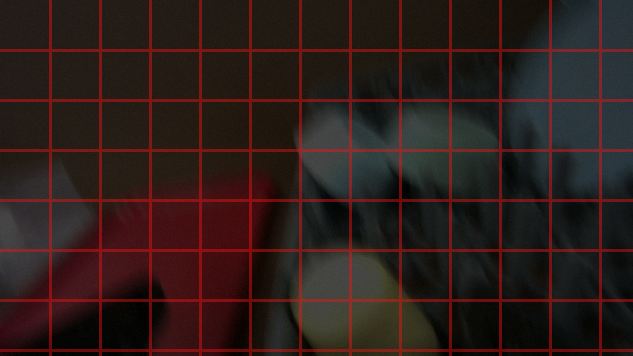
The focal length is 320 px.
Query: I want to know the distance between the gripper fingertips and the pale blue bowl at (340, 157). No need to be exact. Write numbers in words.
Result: twenty-one centimetres
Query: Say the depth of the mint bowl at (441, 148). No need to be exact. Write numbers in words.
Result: twenty-eight centimetres
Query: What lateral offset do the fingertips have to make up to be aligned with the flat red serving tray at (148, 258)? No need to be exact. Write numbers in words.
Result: twenty-two centimetres to the left
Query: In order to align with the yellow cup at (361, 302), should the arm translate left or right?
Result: right
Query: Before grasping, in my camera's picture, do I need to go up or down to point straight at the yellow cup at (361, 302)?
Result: down
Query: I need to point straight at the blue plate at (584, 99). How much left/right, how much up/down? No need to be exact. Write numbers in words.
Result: twenty-five centimetres to the right, one centimetre up
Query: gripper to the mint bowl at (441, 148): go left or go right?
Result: right
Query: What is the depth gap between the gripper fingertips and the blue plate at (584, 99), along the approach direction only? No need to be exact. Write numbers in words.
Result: twenty-three centimetres
